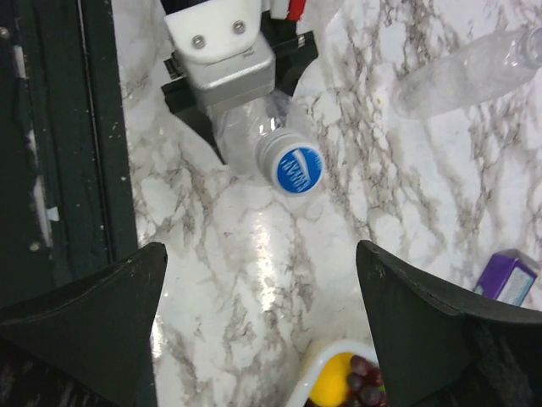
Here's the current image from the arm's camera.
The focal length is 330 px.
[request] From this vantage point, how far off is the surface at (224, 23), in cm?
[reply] About 15.3 cm
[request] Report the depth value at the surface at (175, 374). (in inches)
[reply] About 16.7 in
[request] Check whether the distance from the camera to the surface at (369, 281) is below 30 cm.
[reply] Yes
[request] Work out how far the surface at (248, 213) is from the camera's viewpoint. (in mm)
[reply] About 430 mm
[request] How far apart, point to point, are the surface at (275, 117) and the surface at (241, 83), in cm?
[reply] About 4.0 cm
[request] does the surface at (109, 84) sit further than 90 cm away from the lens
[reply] No
